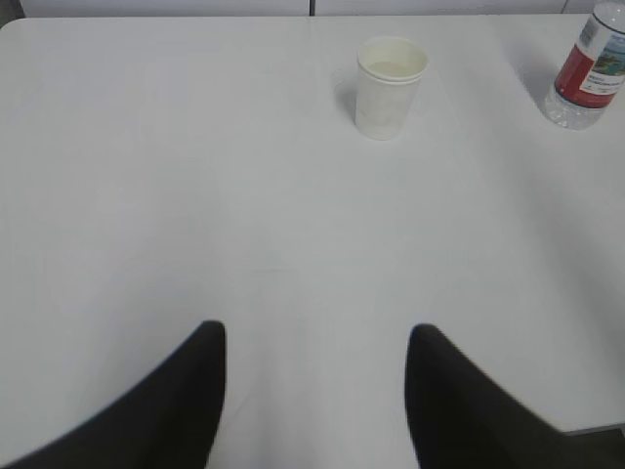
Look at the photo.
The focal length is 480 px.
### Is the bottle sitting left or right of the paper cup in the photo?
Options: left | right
right

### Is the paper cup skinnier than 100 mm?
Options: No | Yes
Yes

